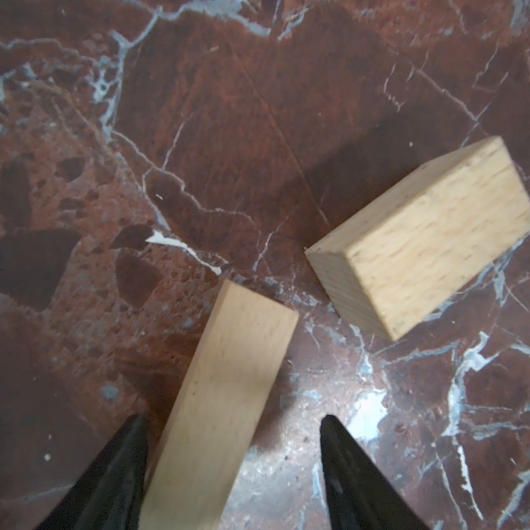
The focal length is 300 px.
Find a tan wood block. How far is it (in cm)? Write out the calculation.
Location: (240, 350)
Endpoints: (175, 401), (253, 432)
Size in the image = √((253 - 175)² + (432 - 401)²) = 84 px
True size ≈ 2.6 cm
Distance from the camera = focal length × true size / size in the image = 300 × 2.6 / 84 = 9.3 cm
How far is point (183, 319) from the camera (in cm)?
10.3
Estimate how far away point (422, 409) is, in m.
0.119
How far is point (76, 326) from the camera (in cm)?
9.7
